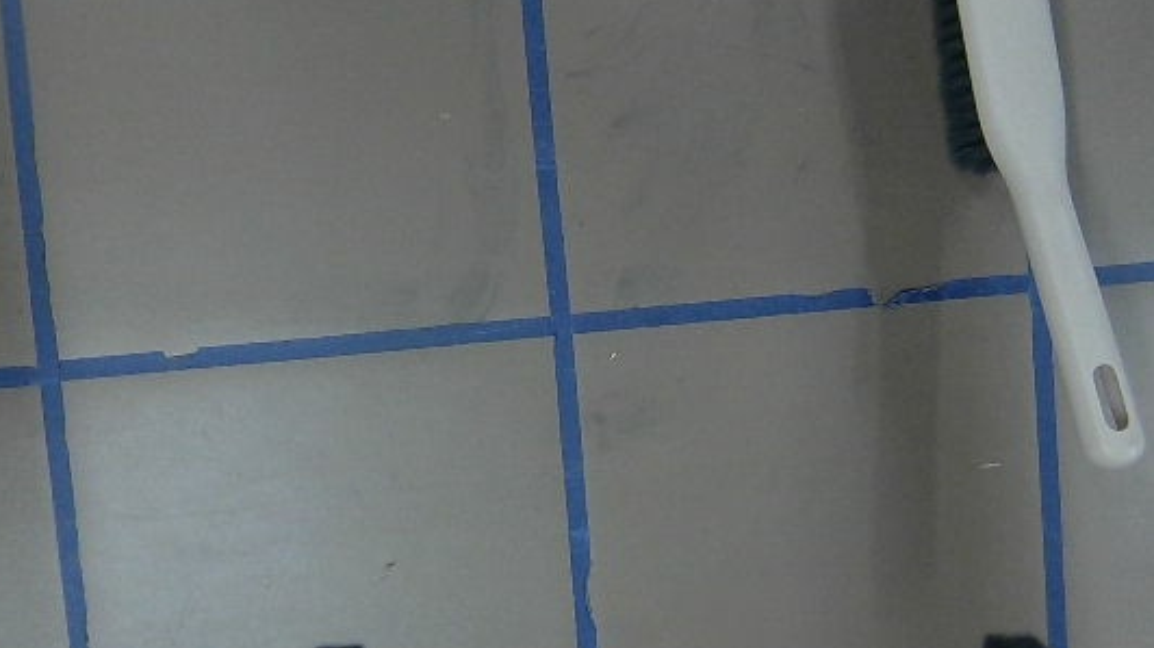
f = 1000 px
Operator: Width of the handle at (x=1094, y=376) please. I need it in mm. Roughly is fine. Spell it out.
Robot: twenty-four millimetres
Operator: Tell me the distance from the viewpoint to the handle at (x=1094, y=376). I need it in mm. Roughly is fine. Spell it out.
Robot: four hundred twenty-three millimetres
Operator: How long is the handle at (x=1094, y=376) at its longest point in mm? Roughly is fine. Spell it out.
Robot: one hundred twenty-five millimetres
